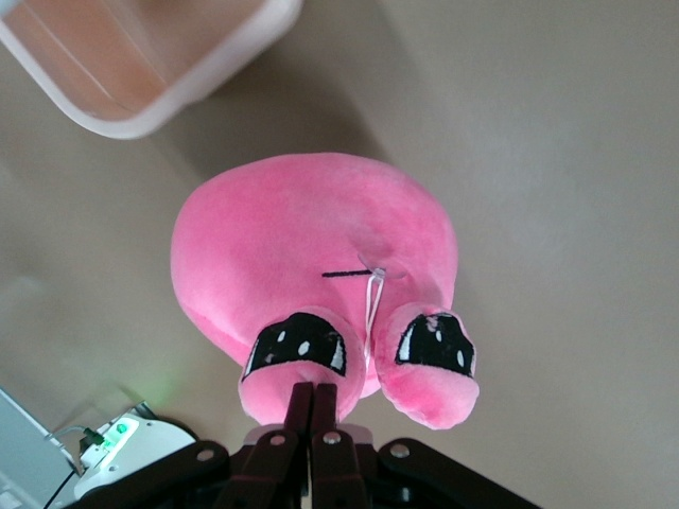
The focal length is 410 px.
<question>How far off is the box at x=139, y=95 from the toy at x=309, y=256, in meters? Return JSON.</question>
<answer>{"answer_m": 0.305}</answer>
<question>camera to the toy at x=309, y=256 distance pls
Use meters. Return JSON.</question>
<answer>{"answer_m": 0.218}</answer>
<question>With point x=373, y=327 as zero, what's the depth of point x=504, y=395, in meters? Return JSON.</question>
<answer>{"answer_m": 0.350}</answer>
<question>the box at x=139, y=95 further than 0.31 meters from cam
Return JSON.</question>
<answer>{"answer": true}</answer>
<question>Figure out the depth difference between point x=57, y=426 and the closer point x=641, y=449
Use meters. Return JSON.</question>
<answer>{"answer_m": 0.127}</answer>
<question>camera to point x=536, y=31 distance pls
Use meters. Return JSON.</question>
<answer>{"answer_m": 0.393}</answer>
